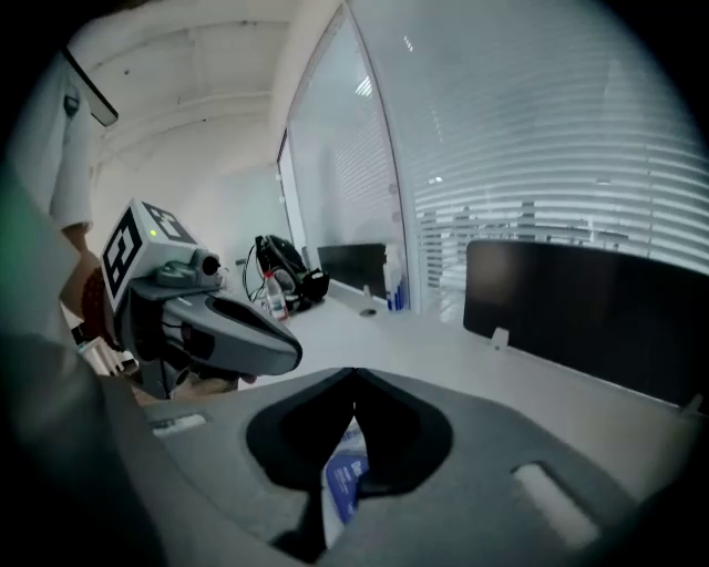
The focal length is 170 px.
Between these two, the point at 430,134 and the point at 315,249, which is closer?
the point at 430,134

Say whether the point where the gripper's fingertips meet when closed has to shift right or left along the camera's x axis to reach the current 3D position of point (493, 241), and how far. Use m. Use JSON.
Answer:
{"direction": "right", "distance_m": 0.294}

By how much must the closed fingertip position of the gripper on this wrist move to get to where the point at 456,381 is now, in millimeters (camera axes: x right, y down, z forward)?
(210, 148, 173)

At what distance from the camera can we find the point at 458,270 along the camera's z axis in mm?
422

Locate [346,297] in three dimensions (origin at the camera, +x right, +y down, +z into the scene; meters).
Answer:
(-0.051, 0.075, 0.830)

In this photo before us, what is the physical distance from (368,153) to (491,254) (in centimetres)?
55.8

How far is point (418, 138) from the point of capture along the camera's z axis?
371 mm

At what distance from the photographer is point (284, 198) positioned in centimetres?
206.1

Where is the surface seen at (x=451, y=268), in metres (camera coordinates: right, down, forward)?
(0.270, -0.039, 0.437)

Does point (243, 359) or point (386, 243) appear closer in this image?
point (243, 359)

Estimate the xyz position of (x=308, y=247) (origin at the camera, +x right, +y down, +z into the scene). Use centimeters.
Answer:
(-43.8, -32.0, 148.3)

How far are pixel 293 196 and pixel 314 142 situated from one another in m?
0.945

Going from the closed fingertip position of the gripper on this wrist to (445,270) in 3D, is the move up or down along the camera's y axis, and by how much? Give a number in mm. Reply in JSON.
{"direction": "up", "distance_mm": 87}

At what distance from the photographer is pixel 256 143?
1767 mm

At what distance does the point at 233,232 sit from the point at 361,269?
2092mm

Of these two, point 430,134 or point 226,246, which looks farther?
point 226,246

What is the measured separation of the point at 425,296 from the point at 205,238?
260.1cm

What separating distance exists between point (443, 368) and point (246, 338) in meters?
0.380

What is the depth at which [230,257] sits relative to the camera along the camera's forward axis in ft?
6.298

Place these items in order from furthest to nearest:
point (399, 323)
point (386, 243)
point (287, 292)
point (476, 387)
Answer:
1. point (287, 292)
2. point (386, 243)
3. point (399, 323)
4. point (476, 387)

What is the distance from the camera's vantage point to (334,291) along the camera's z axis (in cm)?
94.7

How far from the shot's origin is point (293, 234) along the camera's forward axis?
6.883ft

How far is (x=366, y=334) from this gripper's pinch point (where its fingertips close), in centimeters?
40.7

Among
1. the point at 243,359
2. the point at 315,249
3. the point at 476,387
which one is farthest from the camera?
the point at 315,249

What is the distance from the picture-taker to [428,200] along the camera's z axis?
429 mm

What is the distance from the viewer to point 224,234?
72.32 inches

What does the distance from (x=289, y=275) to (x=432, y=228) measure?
0.699m
